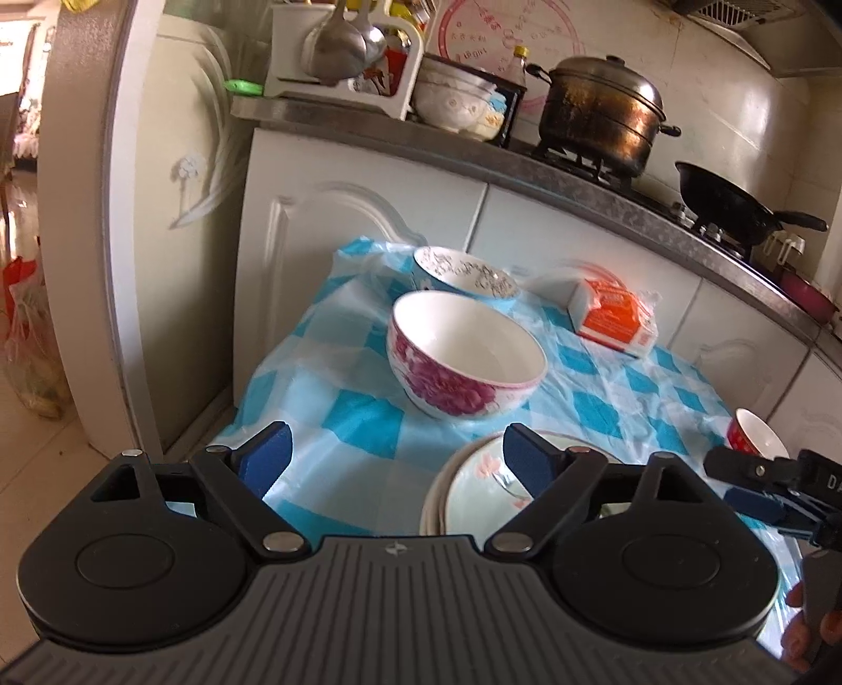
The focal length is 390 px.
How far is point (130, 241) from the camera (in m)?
0.425
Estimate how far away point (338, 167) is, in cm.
54.0
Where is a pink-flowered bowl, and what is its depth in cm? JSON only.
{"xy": [466, 358], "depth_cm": 31.9}
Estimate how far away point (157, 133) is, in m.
0.426
